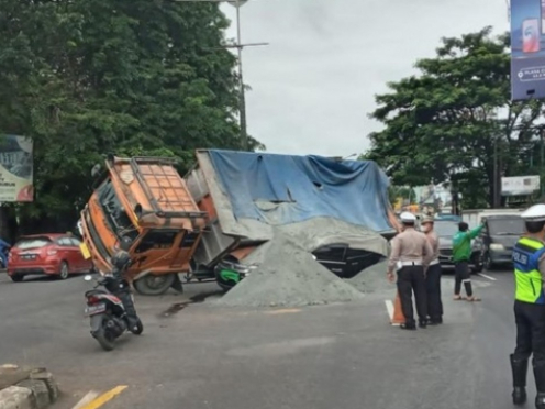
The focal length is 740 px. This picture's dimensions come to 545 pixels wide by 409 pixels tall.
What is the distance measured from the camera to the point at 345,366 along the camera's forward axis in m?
8.18

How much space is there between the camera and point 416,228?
493 inches

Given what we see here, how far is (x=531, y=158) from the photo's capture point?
4238 centimetres

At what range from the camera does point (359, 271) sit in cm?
1782

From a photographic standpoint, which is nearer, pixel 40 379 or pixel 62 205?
pixel 40 379

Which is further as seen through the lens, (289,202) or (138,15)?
(138,15)

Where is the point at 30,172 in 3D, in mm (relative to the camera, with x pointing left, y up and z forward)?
(9559, 1278, 29426)

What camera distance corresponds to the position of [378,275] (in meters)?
17.5

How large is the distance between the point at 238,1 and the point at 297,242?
18.4m

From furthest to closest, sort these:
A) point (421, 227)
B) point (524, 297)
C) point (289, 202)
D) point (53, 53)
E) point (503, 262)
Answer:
1. point (53, 53)
2. point (503, 262)
3. point (289, 202)
4. point (421, 227)
5. point (524, 297)

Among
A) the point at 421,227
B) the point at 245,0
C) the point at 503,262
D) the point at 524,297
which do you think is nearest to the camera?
the point at 524,297

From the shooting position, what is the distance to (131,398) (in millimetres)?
6927

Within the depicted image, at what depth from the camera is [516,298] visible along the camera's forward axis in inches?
258

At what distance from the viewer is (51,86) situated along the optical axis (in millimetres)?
28688

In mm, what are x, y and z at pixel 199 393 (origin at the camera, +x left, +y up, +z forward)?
(693, -1787, 7065)

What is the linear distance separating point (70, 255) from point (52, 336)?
12.9m

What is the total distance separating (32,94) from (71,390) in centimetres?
2094

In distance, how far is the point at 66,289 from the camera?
18.4 m

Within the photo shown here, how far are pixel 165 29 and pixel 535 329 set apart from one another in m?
29.4

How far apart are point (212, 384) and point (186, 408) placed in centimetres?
94

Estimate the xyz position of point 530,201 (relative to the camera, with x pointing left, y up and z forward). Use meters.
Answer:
(-15.54, 0.17, 44.88)

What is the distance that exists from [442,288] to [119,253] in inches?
359

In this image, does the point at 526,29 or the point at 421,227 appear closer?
the point at 421,227
